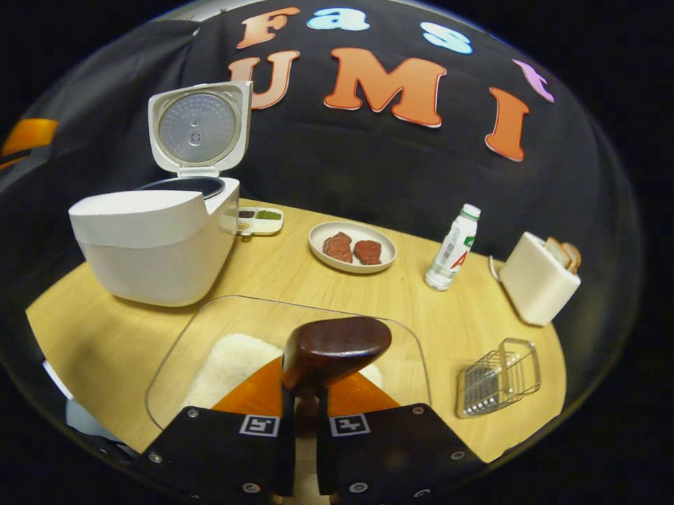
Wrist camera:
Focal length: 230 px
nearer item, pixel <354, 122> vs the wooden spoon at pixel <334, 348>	wooden spoon at pixel <334, 348>
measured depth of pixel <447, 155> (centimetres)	56.8
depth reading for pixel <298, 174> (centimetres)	70.0
